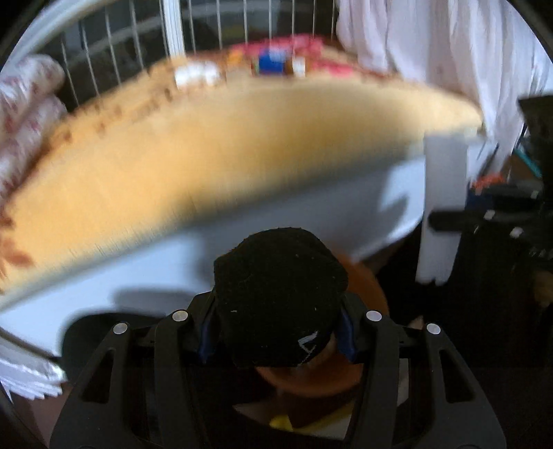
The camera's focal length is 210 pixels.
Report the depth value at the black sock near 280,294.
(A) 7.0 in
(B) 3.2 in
B
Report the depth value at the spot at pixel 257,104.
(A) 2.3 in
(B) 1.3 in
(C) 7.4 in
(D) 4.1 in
C
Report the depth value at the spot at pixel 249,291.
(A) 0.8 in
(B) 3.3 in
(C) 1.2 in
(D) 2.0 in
B
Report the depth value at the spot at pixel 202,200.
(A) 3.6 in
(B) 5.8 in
B
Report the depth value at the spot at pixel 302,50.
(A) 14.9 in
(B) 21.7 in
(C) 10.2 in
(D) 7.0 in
B
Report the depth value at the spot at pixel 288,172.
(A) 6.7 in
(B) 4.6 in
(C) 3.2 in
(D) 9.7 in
A
